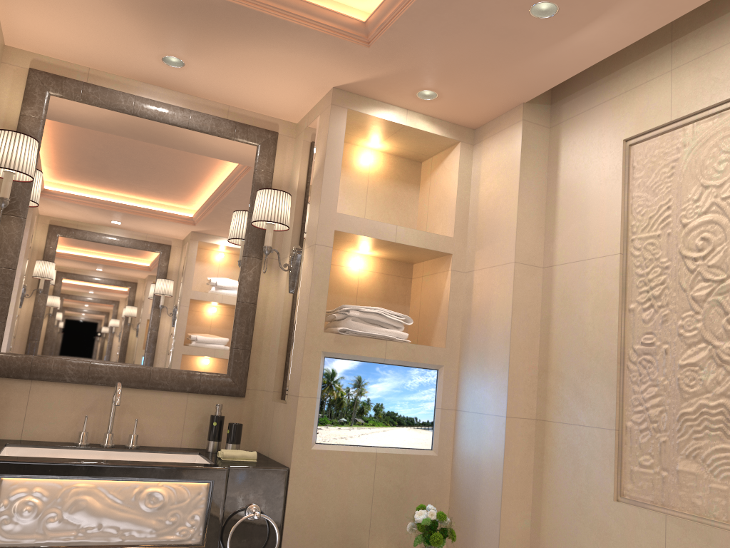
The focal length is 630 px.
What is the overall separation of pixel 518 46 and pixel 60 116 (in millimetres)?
1955

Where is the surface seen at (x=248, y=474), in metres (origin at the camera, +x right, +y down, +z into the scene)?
(-0.45, 0.78, 2.46)

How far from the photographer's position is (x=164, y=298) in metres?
2.87

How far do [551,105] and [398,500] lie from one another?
1870 millimetres

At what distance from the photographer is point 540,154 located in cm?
280

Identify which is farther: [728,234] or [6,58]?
[6,58]

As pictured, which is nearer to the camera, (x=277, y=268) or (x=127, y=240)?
(x=127, y=240)

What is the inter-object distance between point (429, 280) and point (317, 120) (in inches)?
37.0

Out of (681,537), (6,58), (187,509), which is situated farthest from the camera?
(6,58)

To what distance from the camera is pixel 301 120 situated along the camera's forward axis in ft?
10.5

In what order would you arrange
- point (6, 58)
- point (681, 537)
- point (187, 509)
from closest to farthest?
point (681, 537) → point (187, 509) → point (6, 58)

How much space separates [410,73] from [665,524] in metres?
1.90

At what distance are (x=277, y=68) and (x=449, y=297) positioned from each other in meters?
1.27

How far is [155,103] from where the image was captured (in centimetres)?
293

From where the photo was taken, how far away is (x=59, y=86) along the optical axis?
2.76 m

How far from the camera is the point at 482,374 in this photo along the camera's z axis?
2743 millimetres

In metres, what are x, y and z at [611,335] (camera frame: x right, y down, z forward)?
(0.90, 0.23, 2.32)

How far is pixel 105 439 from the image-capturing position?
264 centimetres

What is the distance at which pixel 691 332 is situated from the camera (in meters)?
2.05

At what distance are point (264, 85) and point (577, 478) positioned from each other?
6.91ft

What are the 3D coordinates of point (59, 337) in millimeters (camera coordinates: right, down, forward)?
(-1288, 266, 2666)

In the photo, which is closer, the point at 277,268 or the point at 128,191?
the point at 128,191

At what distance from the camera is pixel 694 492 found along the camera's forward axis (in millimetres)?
1952
